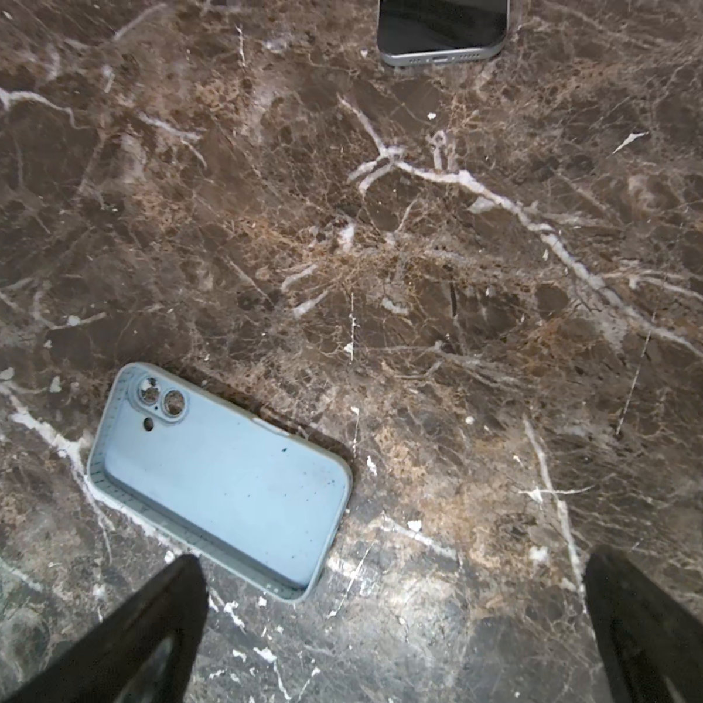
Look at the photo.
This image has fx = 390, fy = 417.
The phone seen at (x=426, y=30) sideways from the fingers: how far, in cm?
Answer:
Right by 1.9cm
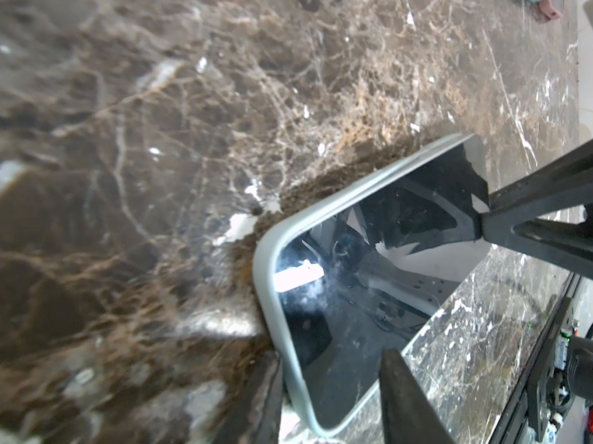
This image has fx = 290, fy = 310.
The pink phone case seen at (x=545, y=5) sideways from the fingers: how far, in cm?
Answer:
Right by 22.7cm
